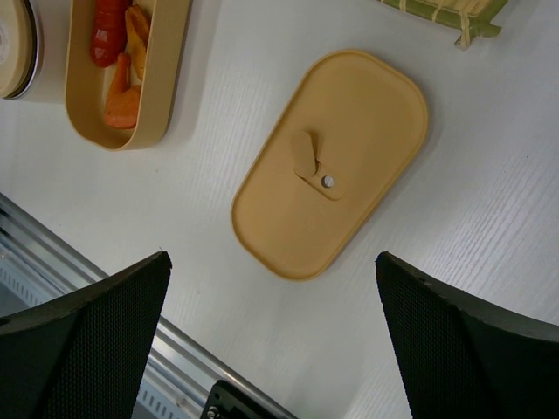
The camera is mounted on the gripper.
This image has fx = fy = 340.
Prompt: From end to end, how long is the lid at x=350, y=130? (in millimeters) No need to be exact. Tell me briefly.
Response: Around 187 millimeters, longest side.

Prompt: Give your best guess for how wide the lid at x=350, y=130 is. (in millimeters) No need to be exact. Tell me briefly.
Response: It's about 101 millimeters across.

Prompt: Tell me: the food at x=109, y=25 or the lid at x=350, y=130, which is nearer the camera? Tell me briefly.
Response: It's the lid.

